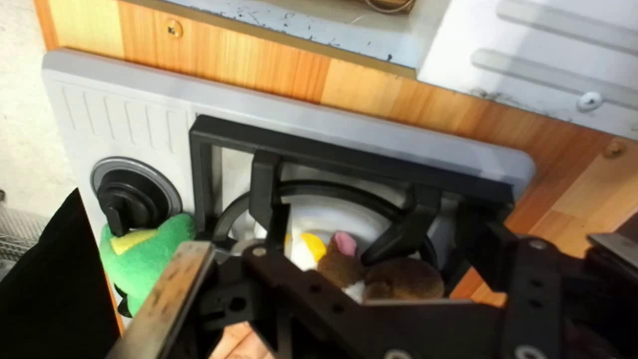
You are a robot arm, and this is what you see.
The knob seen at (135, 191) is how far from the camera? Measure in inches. Somewhere near 7.2 in.
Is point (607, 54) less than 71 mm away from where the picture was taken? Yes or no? No
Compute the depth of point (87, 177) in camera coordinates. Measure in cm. It's about 19.5 cm away.
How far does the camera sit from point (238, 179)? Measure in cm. 17.9 cm or so.
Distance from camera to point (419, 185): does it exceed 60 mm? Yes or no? Yes
